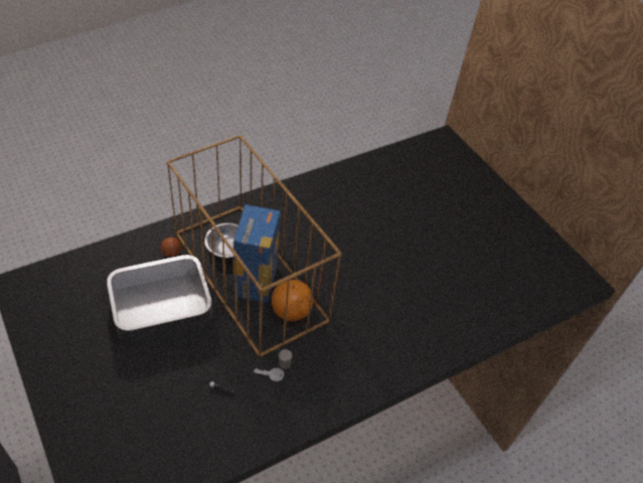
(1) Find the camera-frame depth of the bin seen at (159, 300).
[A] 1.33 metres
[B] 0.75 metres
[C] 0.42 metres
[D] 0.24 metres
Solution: A
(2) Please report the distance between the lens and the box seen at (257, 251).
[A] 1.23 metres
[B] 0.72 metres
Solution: A
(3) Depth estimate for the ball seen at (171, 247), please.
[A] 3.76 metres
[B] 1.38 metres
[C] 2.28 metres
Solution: B
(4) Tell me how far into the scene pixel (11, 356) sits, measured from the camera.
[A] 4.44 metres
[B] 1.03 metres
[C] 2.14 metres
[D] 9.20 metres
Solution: C
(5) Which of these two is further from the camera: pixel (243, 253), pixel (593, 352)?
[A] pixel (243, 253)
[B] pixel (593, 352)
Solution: B
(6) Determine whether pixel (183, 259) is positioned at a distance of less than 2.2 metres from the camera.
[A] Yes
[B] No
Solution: A
